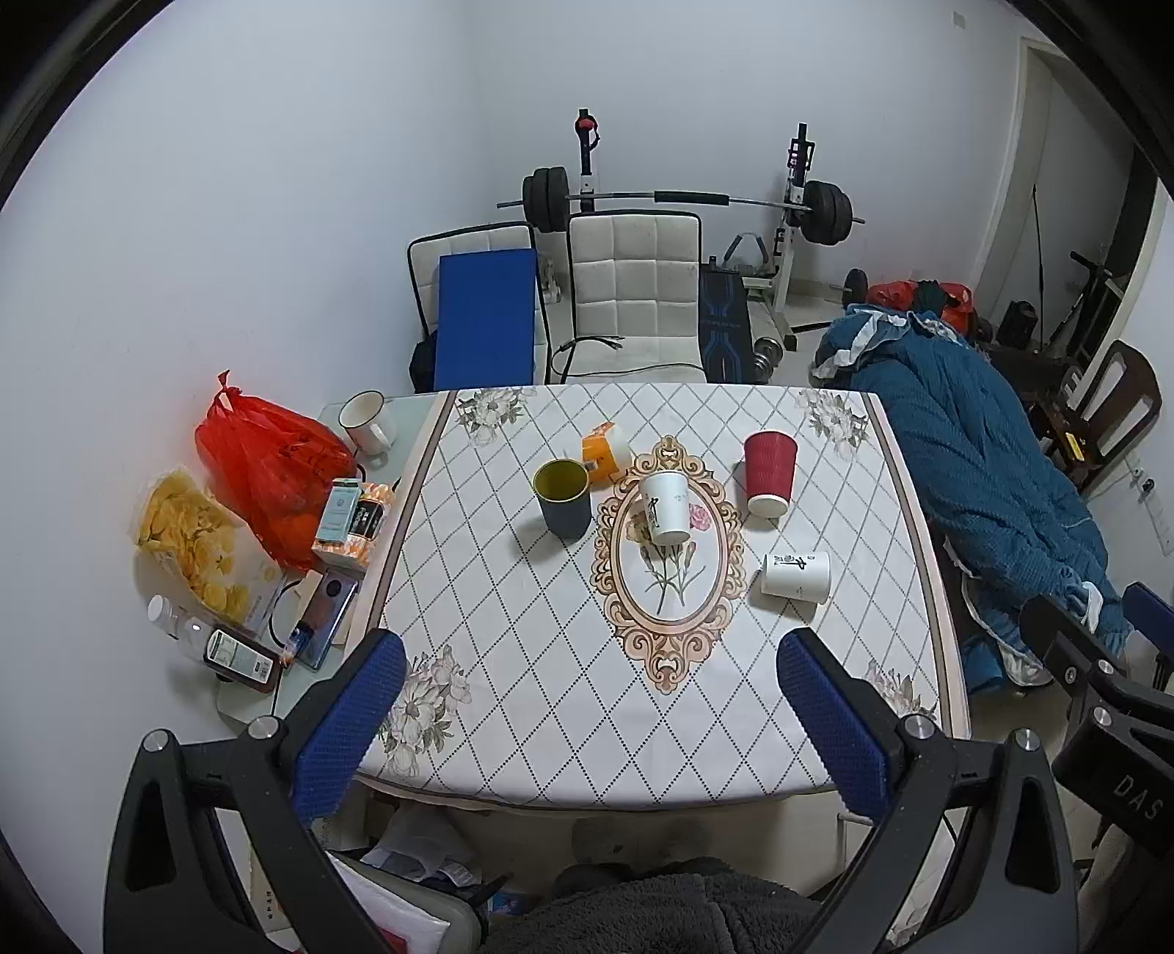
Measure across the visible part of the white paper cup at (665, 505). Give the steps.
Actual size ≈ 10.9 cm
Opposite edges: (661, 470), (670, 548)
Size in pixels = √((670 − 661)² + (548 − 470)²) = 79 px
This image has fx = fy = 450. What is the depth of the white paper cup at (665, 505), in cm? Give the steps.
Depth = focal length × actual size ÷ size in pixels = 450 × 10.9 ÷ 79 = 62.1 cm
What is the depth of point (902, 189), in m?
1.56
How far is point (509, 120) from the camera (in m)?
1.55
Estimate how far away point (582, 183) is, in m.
1.70
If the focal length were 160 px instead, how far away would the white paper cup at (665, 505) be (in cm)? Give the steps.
Depth = focal length × actual size ÷ size in pixels = 160 × 10.9 ÷ 79 = 22.1 cm
